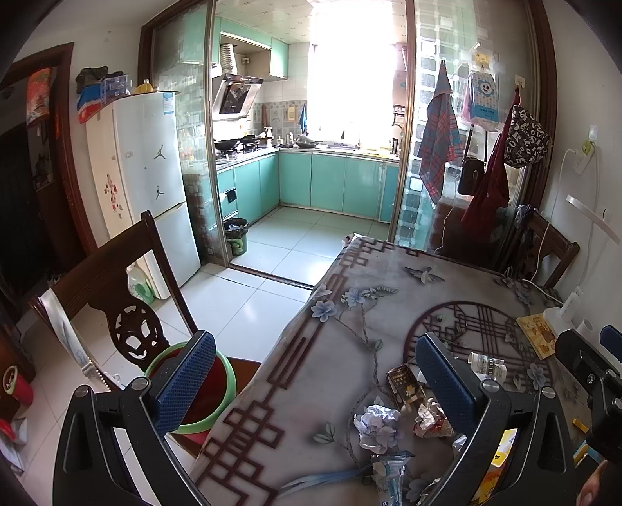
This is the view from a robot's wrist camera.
[request] Where along the depth axis is pixel <250, 309>, counting from the camera?
[reply] Approximately 1.54 m
[request] Depth estimate for pixel <395, 235>, please.
[reply] Approximately 1.30 m
[request] distance from camera to pixel <225, 283>?
[reply] Approximately 1.76 m
[request] Which object has the greater depth, pixel <309, 173> or pixel <307, 324>?
[reply] Pixel <309, 173>
[request] Which is further off, pixel <405, 433> or pixel <294, 243>?
[reply] Pixel <294, 243>
[request] how far pixel <405, 433> from pixel <225, 283>
[reply] Approximately 1.68 m
